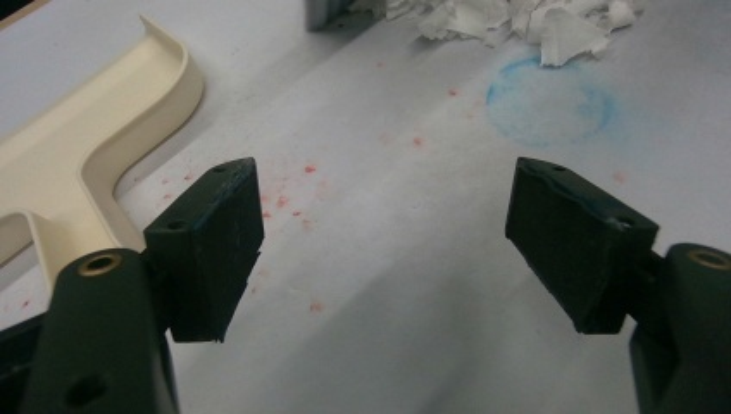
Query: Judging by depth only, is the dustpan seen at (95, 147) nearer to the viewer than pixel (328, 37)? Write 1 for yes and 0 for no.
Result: 1
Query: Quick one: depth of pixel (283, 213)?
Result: Approximately 0.146 m
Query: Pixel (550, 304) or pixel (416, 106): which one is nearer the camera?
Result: Pixel (550, 304)
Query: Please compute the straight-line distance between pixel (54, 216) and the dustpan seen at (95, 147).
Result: Approximately 0.042 m
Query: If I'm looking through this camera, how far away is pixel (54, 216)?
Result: Approximately 0.173 m
